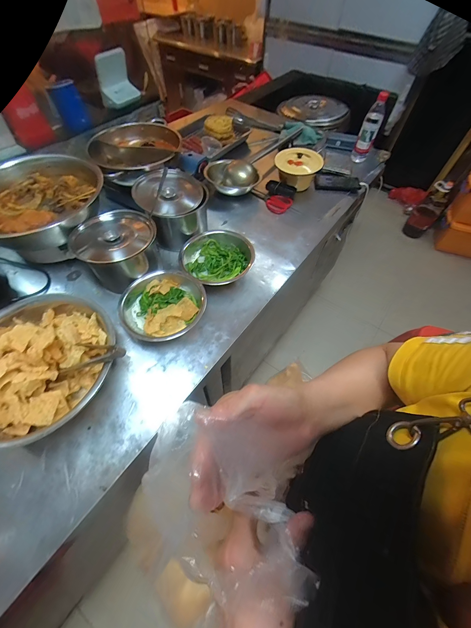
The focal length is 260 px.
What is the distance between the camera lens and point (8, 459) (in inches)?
19.16

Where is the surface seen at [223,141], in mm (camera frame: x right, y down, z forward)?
(-57, -789, 1174)

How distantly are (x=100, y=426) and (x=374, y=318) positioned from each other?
5.180 feet

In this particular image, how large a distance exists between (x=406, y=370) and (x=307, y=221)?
2.367ft

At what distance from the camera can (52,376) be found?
48.5cm

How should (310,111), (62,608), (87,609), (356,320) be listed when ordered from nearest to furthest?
(62,608) → (87,609) → (356,320) → (310,111)

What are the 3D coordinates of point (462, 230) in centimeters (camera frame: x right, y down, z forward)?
(170.4, -62.6, 192.8)

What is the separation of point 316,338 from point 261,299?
1069mm

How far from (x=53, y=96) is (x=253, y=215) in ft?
2.558

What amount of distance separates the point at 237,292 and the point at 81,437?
48.4 cm

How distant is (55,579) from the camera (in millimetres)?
817

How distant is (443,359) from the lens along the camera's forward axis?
240 millimetres

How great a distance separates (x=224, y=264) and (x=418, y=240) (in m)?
2.030

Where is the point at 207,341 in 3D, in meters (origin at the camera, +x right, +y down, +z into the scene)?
(-0.068, 0.067, 0.629)

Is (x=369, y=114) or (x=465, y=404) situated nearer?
(x=465, y=404)

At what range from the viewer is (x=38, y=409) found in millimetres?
475

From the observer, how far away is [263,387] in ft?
0.775

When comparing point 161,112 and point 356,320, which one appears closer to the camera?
point 161,112

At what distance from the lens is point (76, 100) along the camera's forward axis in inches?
34.92

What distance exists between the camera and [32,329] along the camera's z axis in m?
0.497

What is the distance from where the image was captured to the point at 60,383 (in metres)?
0.520

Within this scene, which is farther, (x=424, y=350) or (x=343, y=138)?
(x=343, y=138)

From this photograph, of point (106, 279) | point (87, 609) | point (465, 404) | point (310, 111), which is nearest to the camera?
point (465, 404)
